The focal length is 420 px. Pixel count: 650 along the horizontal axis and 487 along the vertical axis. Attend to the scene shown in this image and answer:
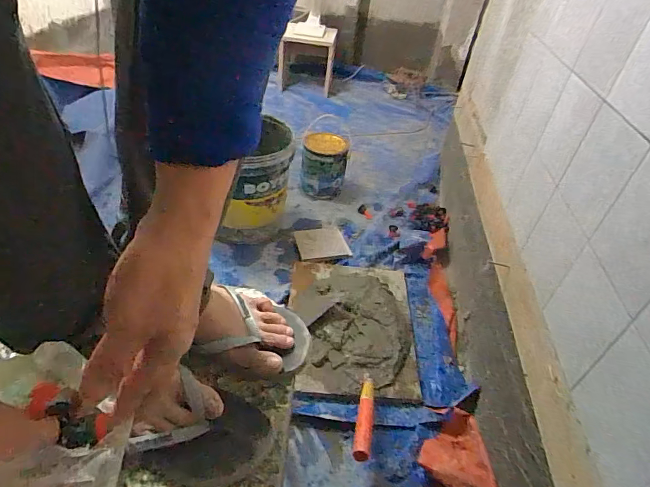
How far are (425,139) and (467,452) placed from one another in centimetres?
144.8

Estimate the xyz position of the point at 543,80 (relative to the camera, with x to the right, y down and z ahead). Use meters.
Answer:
(0.418, -0.312, 0.804)

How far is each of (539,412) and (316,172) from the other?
3.503 feet

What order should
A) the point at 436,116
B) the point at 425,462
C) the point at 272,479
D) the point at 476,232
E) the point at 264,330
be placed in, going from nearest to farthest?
the point at 272,479 → the point at 264,330 → the point at 425,462 → the point at 476,232 → the point at 436,116

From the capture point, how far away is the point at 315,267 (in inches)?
49.11

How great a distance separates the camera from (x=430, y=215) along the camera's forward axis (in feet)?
4.920

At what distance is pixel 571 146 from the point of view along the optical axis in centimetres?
66.9

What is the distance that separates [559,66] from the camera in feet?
2.466

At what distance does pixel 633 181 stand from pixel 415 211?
1061 mm

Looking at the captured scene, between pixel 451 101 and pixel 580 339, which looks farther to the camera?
pixel 451 101

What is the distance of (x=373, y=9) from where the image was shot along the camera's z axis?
2.407 m

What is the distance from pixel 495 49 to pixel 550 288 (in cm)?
89.9

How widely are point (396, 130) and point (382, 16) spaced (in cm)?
77.4

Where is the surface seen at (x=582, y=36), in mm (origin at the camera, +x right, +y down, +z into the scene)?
(430, -345, 702)

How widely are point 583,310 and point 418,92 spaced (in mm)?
1969

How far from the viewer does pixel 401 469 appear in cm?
84.9

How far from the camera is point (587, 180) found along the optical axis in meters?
0.616

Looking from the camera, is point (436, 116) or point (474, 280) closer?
point (474, 280)

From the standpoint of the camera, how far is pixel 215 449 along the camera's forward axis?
45.9cm

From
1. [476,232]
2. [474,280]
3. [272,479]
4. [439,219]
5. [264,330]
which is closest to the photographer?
[272,479]

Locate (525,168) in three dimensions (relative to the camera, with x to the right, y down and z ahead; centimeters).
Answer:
(39.4, -14.9, 82.7)

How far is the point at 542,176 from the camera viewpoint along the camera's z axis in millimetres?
755

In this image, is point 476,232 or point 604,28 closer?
point 604,28
